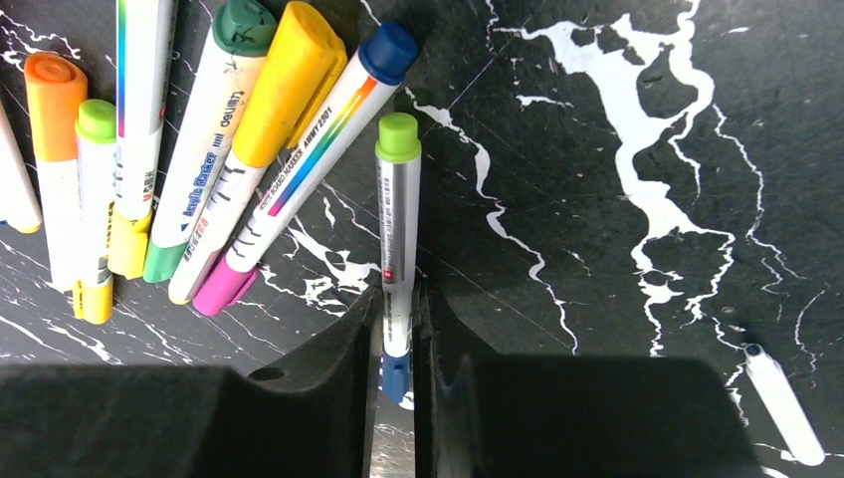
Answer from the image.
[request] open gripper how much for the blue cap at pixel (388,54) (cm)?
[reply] 1.1
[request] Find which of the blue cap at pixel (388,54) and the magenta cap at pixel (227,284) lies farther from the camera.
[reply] magenta cap
